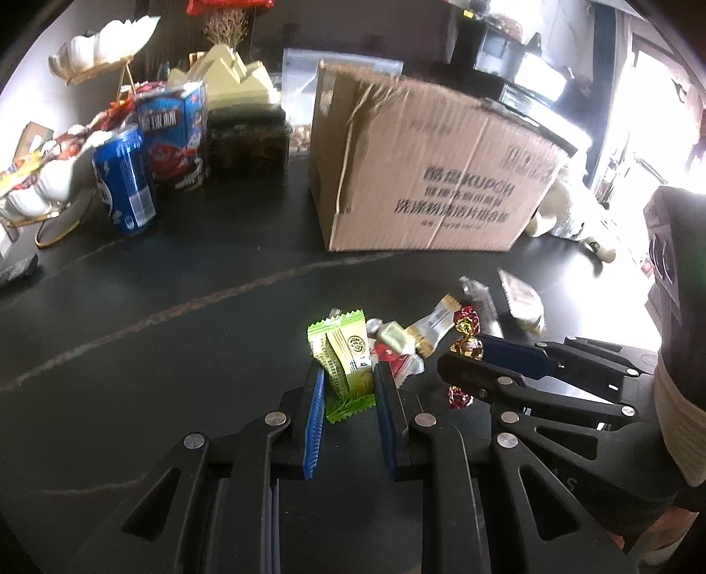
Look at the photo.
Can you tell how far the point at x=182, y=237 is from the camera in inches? approx. 9.0 inches
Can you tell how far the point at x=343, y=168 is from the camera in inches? approx. 6.8 inches
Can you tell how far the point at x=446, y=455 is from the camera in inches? approx. 2.4 inches
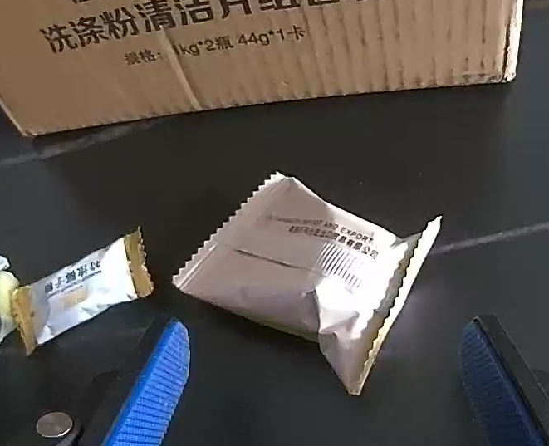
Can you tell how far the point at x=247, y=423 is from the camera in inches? approx. 5.3 inches
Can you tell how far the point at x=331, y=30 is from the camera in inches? approx. 6.6 inches
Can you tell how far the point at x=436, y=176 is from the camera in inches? approx. 6.5 inches
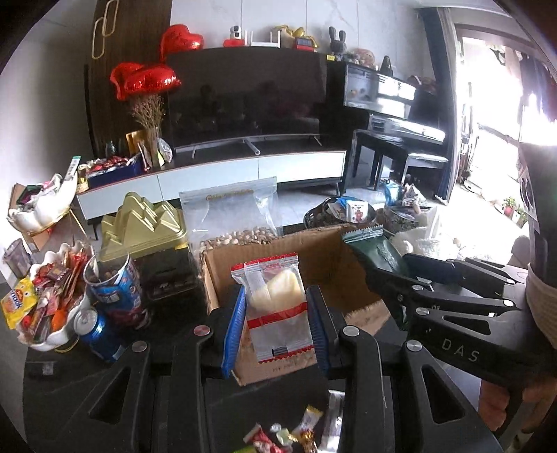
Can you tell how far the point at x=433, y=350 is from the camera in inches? approx. 2.7 inches
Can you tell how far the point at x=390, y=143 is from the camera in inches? approx. 59.1 inches
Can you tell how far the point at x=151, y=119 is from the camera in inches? approx. 42.7 inches
